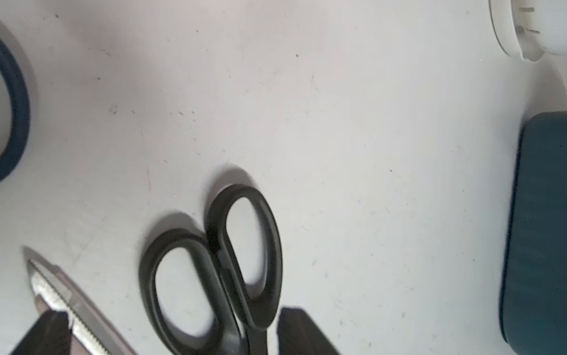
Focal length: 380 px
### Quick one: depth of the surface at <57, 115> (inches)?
4.8 inches

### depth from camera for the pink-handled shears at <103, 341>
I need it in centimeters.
14.6 centimeters

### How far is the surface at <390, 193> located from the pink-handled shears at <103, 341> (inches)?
8.2 inches

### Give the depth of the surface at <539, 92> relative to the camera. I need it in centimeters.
51.3 centimeters

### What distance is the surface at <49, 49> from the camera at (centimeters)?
11.5 centimeters

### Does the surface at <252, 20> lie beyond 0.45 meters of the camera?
no

